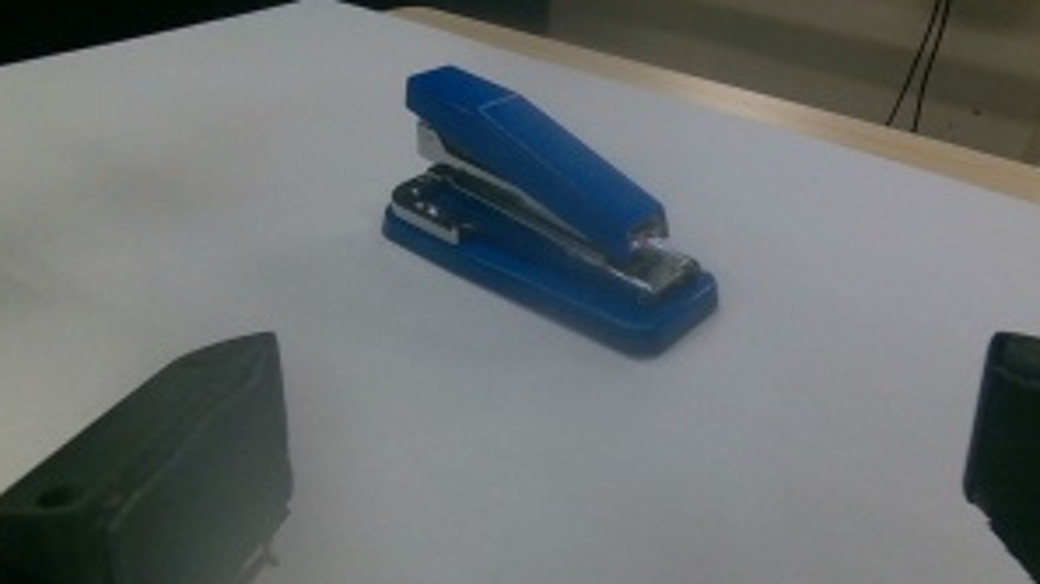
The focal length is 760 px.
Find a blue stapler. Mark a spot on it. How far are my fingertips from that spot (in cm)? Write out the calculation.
Where the fingertips would meet: pixel (615, 357), depth ~ 11.2 cm
Blue stapler: pixel (523, 211), depth ~ 27.5 cm
Ahead = object depth - fingertip depth = 27.5 - 11.2 = 16.3 cm
Right of the fingertips ~ -2.0 cm
Down from the fingertips ~ -4.3 cm
Distance = sqrt(ahead**2 + right**2 + down**2) = sqrt(16.3**2 + (-2.0)**2 + (-4.3)**2) = 17.0 cm
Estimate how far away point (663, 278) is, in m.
0.253
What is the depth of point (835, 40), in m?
1.390
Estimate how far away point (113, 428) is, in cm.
7.0
